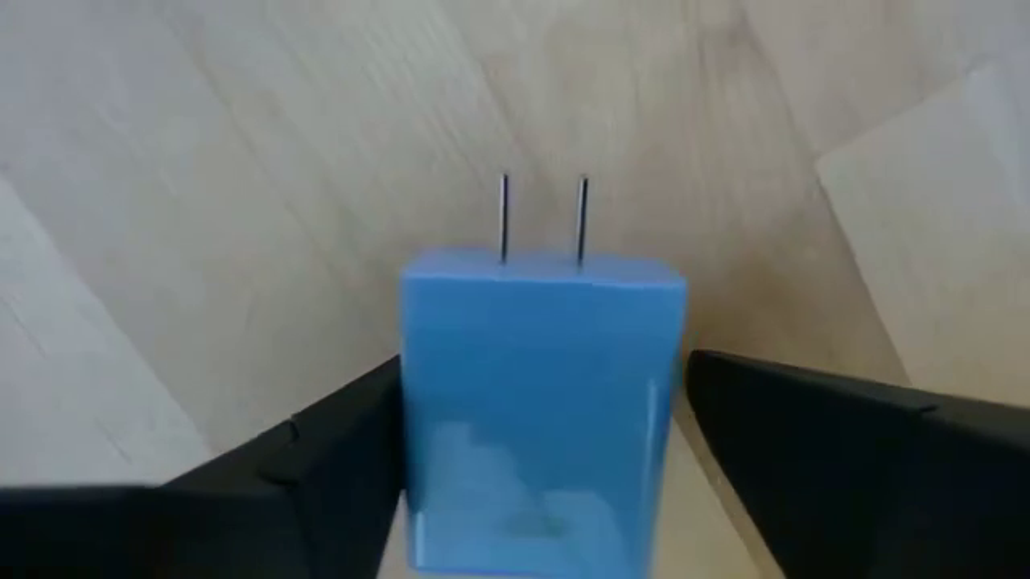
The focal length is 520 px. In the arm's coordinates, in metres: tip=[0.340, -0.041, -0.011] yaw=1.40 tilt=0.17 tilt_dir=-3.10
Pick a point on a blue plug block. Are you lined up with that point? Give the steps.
Blue plug block: at (541, 348)
Where the gripper would land: (562, 376)
Offset right in the image ≈ -0.005 m
Offset up in the image ≈ 0.014 m
Image right, in the arm's axes = (cos(yaw), sin(yaw)) = (cos(1.40), sin(1.40)) = (0.170, 0.985)
Image up, in the arm's axes = (-sin(yaw), cos(yaw)) = (-0.985, 0.170)
Move = offset right × image right + offset up × image up = -0.005 × (0.170, 0.985) + 0.014 × (-0.985, 0.170) = (-0.015, -0.003) m
Goal = tip + move = (0.340, -0.041) + (-0.015, -0.003) = (0.325, -0.044) m
Length of the move = √((-0.015)² + (-0.003)²) = 0.015 m
Lined up (within 0.02 m)? 0.015 < 0.02, so yes
